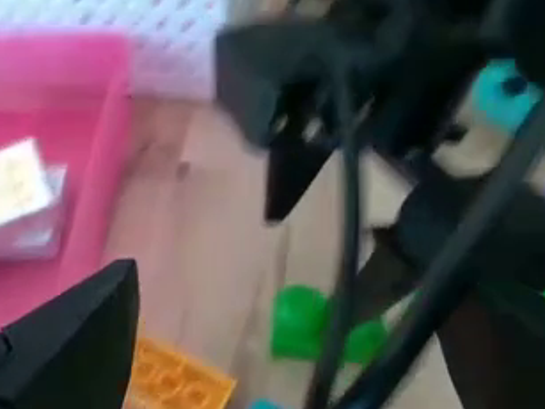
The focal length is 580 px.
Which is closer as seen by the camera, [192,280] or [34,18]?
[192,280]

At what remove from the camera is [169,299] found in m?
0.36

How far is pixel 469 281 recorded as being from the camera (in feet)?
0.32

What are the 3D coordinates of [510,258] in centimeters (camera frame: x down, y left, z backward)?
(1.8, -7.9, -19.9)

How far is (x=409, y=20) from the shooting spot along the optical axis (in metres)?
0.21

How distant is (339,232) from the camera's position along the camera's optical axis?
38.9 centimetres

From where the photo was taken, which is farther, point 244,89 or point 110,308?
point 244,89

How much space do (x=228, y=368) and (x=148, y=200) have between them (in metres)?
0.14

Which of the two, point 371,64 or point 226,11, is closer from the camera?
point 371,64

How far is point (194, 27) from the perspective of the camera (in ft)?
1.35

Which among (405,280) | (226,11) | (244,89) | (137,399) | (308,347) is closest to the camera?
(244,89)

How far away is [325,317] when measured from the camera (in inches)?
12.37

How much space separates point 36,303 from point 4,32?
0.23 m

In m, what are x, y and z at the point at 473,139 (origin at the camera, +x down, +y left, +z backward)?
(-0.049, -0.150, -0.441)

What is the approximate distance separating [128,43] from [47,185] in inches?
5.29

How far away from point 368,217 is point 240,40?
209 mm

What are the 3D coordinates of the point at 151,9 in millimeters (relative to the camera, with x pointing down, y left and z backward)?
(-141, 88, -405)

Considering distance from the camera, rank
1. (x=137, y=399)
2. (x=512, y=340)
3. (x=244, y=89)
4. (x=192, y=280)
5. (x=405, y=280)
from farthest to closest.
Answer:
1. (x=192, y=280)
2. (x=137, y=399)
3. (x=405, y=280)
4. (x=244, y=89)
5. (x=512, y=340)

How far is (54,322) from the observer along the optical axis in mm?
76

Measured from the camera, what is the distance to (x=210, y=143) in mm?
441

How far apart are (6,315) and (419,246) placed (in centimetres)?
26.3

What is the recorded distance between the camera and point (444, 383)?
0.33m
